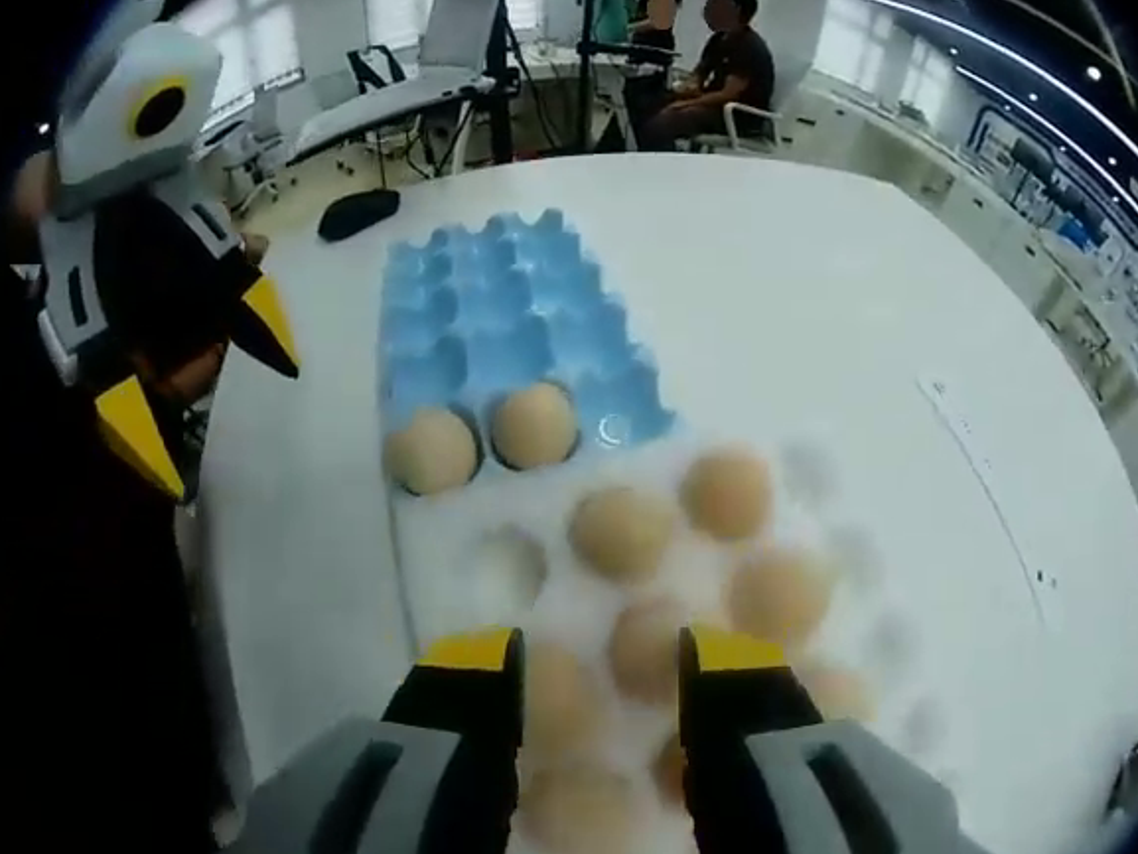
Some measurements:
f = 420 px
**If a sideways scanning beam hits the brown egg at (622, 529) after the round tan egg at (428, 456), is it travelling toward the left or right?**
right

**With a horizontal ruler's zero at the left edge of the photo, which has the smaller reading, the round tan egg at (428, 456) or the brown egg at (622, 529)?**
the round tan egg

